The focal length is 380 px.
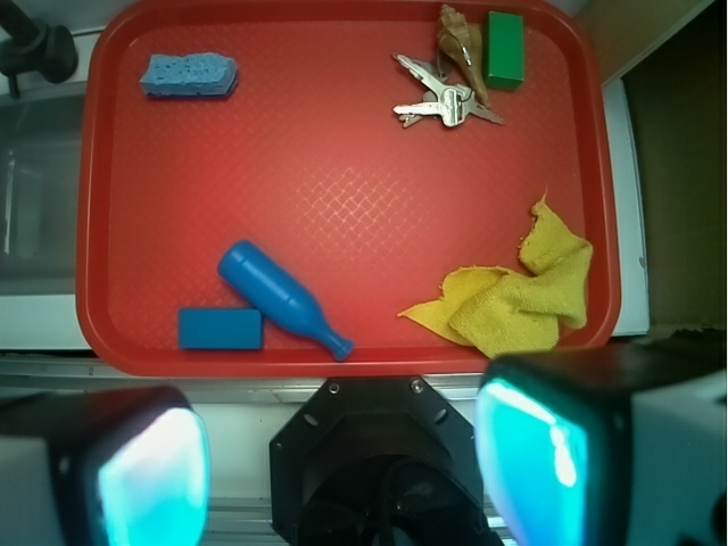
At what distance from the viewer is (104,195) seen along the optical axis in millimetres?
280

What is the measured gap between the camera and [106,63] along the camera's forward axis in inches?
11.09

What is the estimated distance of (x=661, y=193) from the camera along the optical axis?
0.917ft

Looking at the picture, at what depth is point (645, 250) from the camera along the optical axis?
0.297 m

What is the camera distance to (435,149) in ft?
0.959

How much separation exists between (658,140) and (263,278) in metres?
0.327

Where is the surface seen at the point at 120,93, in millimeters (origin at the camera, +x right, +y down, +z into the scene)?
(-185, -151, 292)

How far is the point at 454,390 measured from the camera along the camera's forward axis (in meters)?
0.282

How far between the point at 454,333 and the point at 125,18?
14.29 inches

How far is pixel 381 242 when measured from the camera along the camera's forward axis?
0.287m

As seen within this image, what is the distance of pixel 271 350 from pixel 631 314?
0.956ft

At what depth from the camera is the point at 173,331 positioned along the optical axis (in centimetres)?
28.1

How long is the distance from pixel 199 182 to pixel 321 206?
0.317 feet

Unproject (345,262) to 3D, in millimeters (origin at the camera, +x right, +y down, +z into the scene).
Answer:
(0, -12, 286)

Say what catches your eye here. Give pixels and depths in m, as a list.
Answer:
- tan seashell (460, 44): 0.278 m
- smooth solid-blue rectangular block (220, 330): 0.269 m
- blue bottle-shaped pin (283, 300): 0.258 m
- crumpled yellow cloth (512, 298): 0.266 m
- small green block (505, 49): 0.285 m
